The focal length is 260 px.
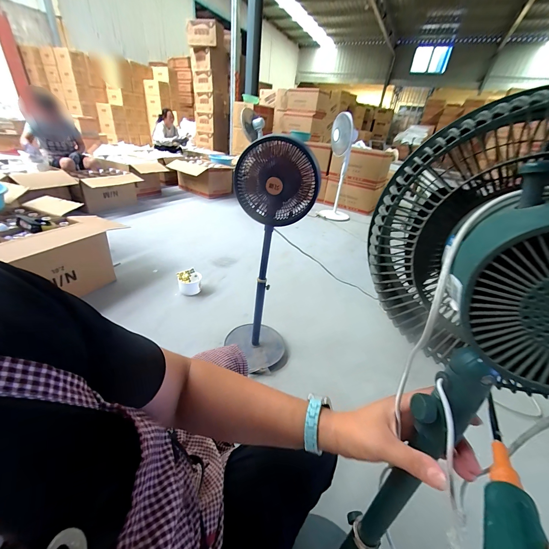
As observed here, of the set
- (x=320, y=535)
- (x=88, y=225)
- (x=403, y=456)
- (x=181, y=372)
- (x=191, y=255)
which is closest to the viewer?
(x=403, y=456)

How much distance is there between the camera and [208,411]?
34.5 cm

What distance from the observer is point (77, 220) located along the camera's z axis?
1227mm

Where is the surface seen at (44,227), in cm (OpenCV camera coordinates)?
(-97.5, -20.0, 110.1)

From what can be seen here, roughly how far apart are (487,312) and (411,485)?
29.7cm

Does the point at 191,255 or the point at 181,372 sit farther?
the point at 191,255

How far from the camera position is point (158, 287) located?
1.57 m

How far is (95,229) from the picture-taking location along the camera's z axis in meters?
1.24

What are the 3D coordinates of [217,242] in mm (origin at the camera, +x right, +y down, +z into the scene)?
(-552, -310, 2528)

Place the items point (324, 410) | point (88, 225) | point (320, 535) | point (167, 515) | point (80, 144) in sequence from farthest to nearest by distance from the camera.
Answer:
point (80, 144), point (88, 225), point (320, 535), point (324, 410), point (167, 515)

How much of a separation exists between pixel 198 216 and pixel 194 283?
4.455ft

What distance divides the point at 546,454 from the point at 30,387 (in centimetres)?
207.6

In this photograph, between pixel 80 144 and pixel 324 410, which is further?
pixel 80 144

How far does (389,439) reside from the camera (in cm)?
26.8

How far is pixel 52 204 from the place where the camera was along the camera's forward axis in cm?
117.8

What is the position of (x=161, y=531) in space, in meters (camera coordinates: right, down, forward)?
(-0.095, 0.215, 0.216)

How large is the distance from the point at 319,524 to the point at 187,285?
4.250ft

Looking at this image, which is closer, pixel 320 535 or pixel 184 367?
pixel 184 367

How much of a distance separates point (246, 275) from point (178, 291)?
1.812ft

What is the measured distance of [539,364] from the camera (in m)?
0.15

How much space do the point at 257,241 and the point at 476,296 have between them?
267.8 centimetres

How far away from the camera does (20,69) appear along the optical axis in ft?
4.33

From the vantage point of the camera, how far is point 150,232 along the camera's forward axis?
205.9 centimetres
